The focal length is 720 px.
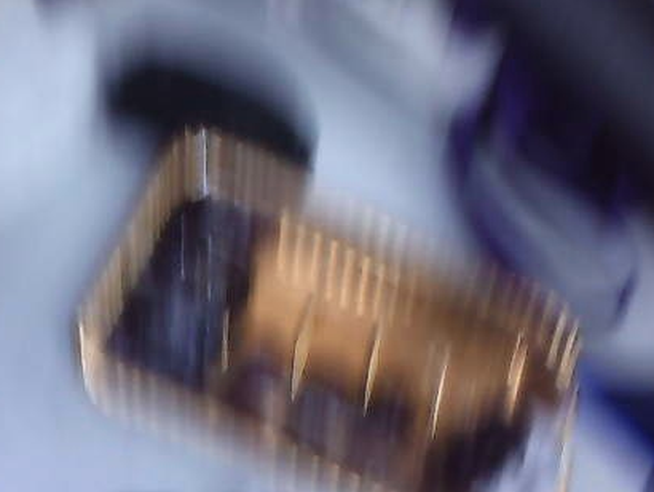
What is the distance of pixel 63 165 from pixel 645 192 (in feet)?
1.178

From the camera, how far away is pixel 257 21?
0.462m

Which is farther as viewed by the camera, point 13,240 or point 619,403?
point 619,403

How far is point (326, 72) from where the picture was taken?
0.462 meters

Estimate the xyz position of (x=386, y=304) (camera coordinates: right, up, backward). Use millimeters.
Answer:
(32, -32, -398)

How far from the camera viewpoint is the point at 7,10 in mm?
358

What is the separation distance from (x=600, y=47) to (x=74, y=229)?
32.0cm

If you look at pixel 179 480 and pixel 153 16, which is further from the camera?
pixel 153 16

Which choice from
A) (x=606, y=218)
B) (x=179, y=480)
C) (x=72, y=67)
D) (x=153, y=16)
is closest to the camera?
(x=179, y=480)

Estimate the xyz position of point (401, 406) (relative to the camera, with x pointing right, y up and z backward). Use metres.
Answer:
(0.037, -0.081, -0.373)

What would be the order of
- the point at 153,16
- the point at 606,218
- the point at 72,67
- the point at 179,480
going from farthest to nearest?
the point at 606,218
the point at 153,16
the point at 72,67
the point at 179,480

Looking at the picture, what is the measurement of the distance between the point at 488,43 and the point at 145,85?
224 millimetres

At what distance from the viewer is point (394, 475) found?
351 mm

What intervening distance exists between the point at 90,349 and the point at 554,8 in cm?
33.1

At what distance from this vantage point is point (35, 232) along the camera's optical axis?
0.352 m

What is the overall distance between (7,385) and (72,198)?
0.327ft

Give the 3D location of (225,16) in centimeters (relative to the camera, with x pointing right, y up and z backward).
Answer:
(-6.5, 14.7, -45.5)

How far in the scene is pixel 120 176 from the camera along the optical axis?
0.380m

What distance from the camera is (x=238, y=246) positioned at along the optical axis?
14.27 inches

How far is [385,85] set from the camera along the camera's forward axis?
47.5cm

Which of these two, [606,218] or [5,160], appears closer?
[5,160]

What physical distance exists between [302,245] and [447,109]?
0.509ft

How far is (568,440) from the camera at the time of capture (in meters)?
0.383
